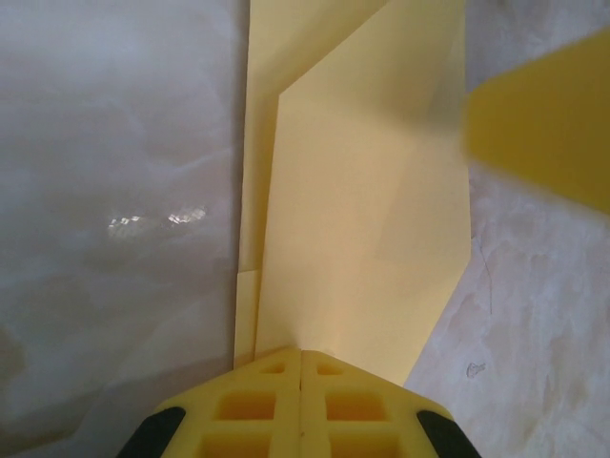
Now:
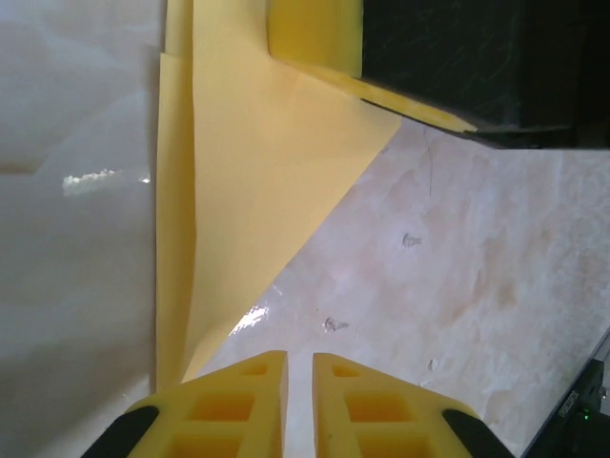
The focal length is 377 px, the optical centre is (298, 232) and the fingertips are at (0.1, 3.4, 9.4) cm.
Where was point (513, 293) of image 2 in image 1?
[584, 389]
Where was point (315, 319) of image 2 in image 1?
out of view
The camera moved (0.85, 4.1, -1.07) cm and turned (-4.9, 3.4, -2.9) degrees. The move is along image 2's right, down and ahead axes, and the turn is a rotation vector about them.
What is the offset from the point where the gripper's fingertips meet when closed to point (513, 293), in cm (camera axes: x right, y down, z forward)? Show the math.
Match in image 1: (584, 389)
Lens distortion: small
Corrected for the turn = (584, 389) rotated by (4.9, -3.4, 2.9) degrees = (535, 360)
Shift in y = 360 - 293 = 67 px
Pixels from centre = 360 - 232 = 128 px
Depth = (focal length * move down - pixels from centre * move ahead) / shift = (377 * 4.1 - 128 * (-1.07)) / 67 = (1545.7 - (-136.96)) / 67 = 1682.66 / 67 = 25.1 cm
Right of the camera = (x - centre x) * depth / focal length = (513 - 298) * 25.1 / 377 = 14.3 cm
Down from the camera = (y - centre y) * depth / focal length = (293 - 232) * 25.1 / 377 = 4.1 cm
From the fingertips = (right, down, depth) - fingertips = (14.3, 4.1, 25.1) - (0.1, 3.4, 9.4) = (14.2, 0.7, 15.7) cm
Would closing now pinch that exact spot? no
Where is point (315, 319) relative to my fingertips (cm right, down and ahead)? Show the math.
Match in image 1: out of view, so can't triangulate
Estimated depth ~ 13.5 cm
Right of the camera = (x - centre x) * depth / focal length = (315 - 298) * 13.5 / 377 = 0.6 cm
Down from the camera = (y - centre y) * depth / focal length = (319 - 232) * 13.5 / 377 = 3.1 cm
From the fingertips = (right, down, depth) - fingertips = (0.6, 3.1, 13.5) - (0.1, 3.4, 9.4) = (0.5, -0.3, 4.1) cm
Would closing now pinch that exact spot? no
